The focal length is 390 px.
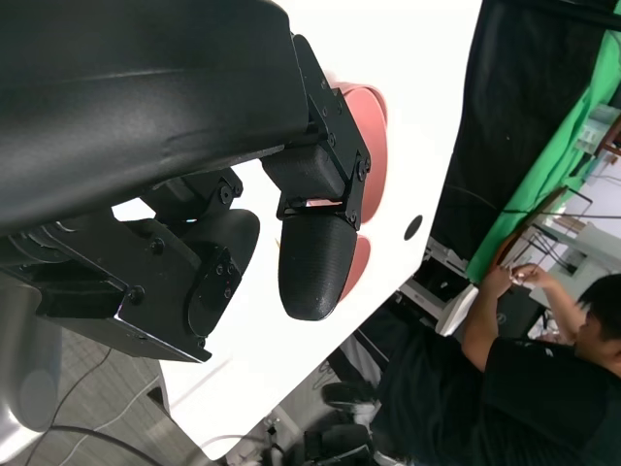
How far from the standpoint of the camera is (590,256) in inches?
57.73

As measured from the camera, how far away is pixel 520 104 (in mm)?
843

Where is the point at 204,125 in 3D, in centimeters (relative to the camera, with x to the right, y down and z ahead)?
(-1.9, -1.8, 6.5)

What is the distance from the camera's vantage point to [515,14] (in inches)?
29.85

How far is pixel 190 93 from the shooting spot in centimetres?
6.3

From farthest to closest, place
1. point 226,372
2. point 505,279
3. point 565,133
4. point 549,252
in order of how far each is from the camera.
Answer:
point 549,252 → point 505,279 → point 565,133 → point 226,372

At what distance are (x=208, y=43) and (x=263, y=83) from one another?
0.046ft

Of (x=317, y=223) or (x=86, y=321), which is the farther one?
(x=317, y=223)

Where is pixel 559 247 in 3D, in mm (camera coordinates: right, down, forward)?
(968, 56, 1518)

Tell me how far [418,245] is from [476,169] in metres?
0.320

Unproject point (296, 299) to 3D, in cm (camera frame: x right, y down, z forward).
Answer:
(-0.6, 2.1, 12.3)

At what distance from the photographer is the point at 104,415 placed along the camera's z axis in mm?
1278

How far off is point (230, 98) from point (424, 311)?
142.4 centimetres

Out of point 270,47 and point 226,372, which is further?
point 226,372

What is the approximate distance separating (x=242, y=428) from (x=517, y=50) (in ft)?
3.011

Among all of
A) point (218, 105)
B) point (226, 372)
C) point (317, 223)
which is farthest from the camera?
point (226, 372)

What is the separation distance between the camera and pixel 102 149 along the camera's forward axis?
54 mm

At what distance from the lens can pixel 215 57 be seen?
6.7 cm

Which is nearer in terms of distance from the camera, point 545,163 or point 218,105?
point 218,105

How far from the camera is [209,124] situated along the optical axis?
6.6 cm

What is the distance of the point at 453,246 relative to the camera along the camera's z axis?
3.943 ft

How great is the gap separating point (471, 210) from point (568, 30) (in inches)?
19.17

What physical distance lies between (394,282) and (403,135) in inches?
16.18
